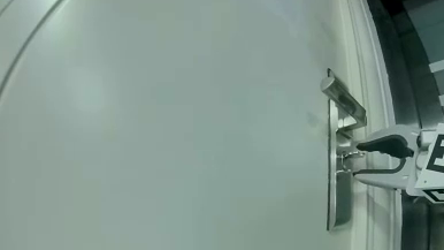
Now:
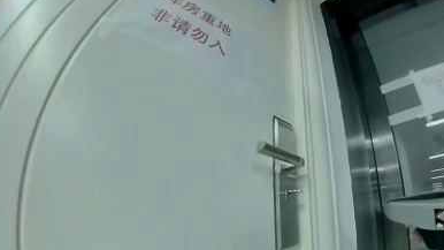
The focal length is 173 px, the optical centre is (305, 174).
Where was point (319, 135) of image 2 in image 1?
[375, 99]
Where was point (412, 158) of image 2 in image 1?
out of view
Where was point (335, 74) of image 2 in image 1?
[381, 48]
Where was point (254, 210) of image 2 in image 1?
[307, 169]
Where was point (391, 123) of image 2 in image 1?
[442, 104]
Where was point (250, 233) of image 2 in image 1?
[300, 198]
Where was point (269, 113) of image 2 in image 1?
[323, 65]
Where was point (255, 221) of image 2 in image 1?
[308, 184]
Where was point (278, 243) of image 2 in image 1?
[332, 219]
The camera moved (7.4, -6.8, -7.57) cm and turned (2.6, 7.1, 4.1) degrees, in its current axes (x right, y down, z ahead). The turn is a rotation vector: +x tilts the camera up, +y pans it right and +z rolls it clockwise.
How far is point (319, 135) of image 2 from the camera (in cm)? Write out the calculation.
Same point in image 1: (375, 99)
Lens distortion: too large to triangulate
Estimated depth ≈ 52.0 cm
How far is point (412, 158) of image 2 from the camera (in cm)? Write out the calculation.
Same point in image 1: out of view, so can't triangulate
Estimated depth ≈ 67.9 cm
